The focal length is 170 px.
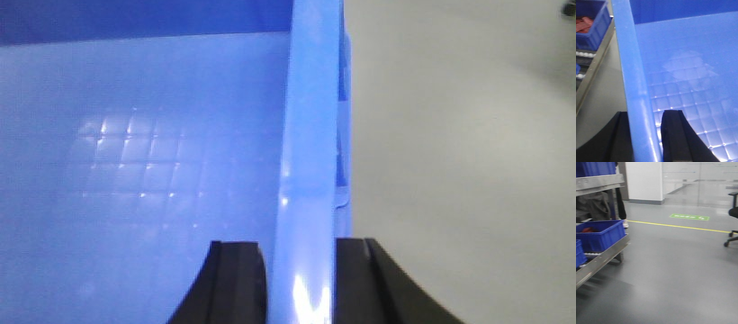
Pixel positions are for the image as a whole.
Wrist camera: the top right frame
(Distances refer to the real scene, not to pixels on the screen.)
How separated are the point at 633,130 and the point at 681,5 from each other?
0.320 metres

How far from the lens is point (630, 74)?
0.343 feet

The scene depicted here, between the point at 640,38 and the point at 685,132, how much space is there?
255 millimetres

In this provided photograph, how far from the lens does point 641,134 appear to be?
0.102 metres

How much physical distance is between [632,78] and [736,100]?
0.232 meters

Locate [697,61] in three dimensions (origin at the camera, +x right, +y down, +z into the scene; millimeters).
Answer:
(72, -35, 305)

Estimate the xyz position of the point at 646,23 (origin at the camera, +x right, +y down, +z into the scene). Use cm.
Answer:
(-2.1, -11.7, 33.3)

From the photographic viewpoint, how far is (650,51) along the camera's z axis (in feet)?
0.987

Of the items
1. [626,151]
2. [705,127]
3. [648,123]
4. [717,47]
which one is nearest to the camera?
[626,151]

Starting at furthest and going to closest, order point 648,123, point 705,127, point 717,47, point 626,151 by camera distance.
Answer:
point 717,47 → point 705,127 → point 648,123 → point 626,151

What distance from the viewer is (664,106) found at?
26.5 cm

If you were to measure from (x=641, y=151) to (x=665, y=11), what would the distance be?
0.289 meters

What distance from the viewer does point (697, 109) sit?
0.270 m

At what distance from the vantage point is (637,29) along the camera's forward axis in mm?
340

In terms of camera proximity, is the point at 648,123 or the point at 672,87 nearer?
the point at 648,123

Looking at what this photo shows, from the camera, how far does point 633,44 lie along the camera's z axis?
0.119 metres

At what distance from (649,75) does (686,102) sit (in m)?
0.077

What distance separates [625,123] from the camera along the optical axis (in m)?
0.105

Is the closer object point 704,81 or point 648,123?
point 648,123

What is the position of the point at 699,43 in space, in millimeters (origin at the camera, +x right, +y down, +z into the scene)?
(81, -72, 320)

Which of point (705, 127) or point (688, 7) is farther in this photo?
point (688, 7)

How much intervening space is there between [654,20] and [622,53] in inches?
9.46

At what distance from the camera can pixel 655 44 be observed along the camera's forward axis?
0.308m
